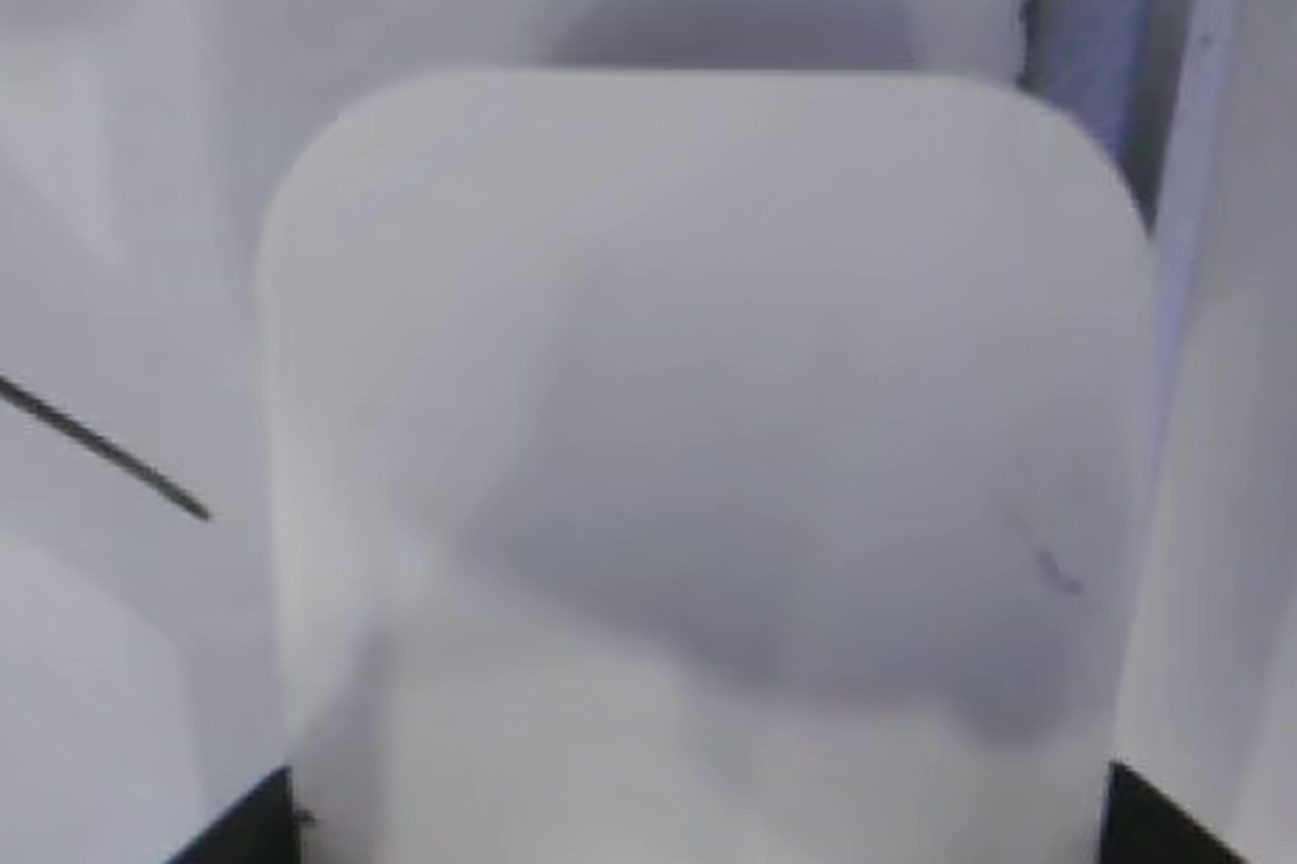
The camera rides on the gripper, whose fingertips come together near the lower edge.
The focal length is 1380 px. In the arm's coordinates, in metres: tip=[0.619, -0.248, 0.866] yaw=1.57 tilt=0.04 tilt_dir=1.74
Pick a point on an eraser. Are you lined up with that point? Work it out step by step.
Eraser: at (699, 674)
Going straight down, the gripper lands at: (690, 854)
Error right in the image ≈ 0.000 m
Error up in the image ≈ 0.024 m
Image right, in the arm's axes = (cos(yaw), sin(yaw)) = (cos(1.57), sin(1.57)) = (0.001, 1.000)
Image up, in the arm's axes = (-sin(yaw), cos(yaw)) = (-1.000, 0.001)
Move = error right · image right + error up · image up = 0.000 · (0.001, 1.000) + 0.024 · (-1.000, 0.001) = (-0.024, 0.000) m
Goal = tip + move = (0.619, -0.248) + (-0.024, 0.000) = (0.595, -0.248) m
Length of the move = √((-0.024)² + 0.000²) = 0.024 m
Lined up (within 0.02 m)? 0.024 ≥ 0.02, so no
